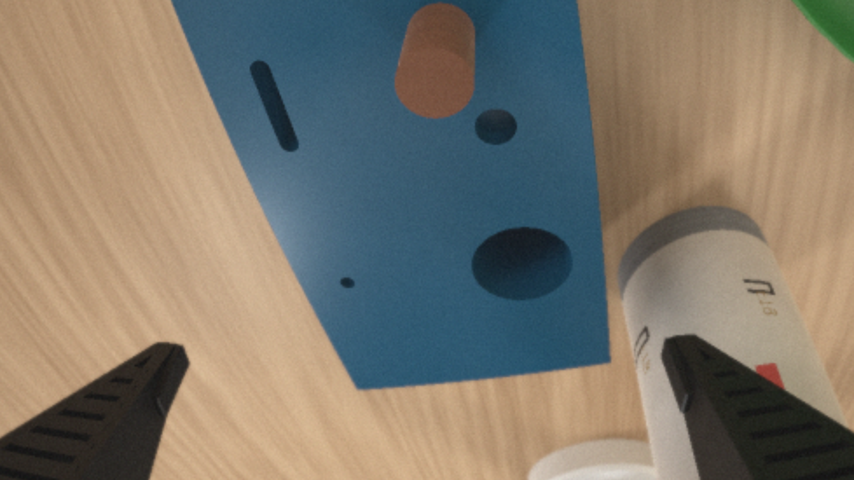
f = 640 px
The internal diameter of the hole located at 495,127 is 1.0 cm.
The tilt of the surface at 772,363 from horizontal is 90 deg.
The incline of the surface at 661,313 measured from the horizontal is 90 deg.
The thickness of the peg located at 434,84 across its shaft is 1.5 cm.
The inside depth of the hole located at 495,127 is 0.6 cm.
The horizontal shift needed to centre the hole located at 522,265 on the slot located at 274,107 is 7.9 cm.
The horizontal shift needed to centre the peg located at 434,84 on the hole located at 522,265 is 7.2 cm.
